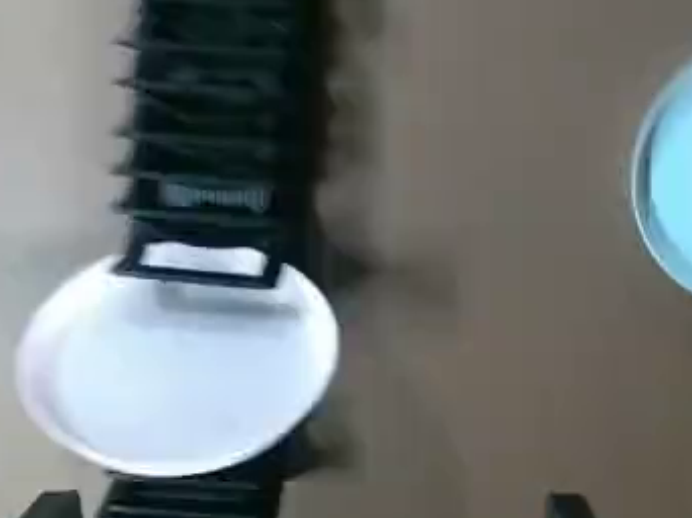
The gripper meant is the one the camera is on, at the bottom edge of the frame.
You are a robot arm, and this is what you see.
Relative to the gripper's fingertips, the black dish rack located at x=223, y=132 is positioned three inches left, three inches up and fourteen inches forward.
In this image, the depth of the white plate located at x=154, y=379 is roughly nineteen inches.
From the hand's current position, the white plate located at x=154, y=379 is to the left.
